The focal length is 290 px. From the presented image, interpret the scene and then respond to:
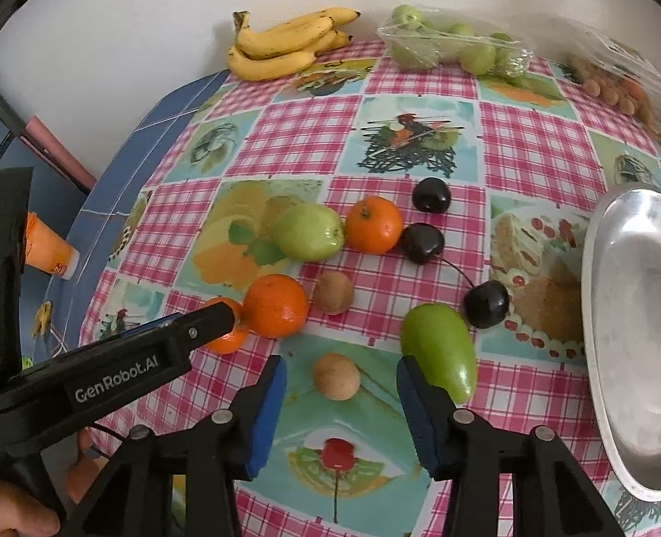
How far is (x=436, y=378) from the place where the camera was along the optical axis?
0.121 metres

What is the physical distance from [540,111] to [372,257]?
24.2 cm

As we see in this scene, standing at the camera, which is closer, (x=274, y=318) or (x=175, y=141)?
(x=274, y=318)

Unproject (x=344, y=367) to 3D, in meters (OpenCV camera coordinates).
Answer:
(0.007, 0.051, 0.141)

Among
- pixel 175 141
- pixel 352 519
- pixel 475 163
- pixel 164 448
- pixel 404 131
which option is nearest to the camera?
pixel 164 448

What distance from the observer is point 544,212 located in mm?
161

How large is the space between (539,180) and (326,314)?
19.4 cm

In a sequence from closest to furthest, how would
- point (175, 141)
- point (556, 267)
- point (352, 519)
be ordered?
point (352, 519) → point (556, 267) → point (175, 141)

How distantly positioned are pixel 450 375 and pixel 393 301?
62mm

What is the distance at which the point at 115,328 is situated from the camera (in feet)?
0.764

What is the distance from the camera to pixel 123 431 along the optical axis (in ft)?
0.592

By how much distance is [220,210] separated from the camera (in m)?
0.250

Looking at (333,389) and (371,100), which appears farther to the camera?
(371,100)

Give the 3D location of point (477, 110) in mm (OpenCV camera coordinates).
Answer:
(139, -156, 219)

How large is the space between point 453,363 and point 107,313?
13.19 inches

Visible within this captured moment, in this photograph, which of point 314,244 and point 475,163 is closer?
point 314,244

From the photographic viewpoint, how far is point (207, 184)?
0.897 feet

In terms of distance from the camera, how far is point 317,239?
16.8 centimetres

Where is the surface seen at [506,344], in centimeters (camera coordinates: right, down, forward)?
(10.1, 4.2, 13.7)

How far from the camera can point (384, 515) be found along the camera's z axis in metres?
0.112

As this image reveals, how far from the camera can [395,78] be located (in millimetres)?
269

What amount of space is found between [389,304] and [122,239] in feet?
1.104

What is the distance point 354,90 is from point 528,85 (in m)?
0.209
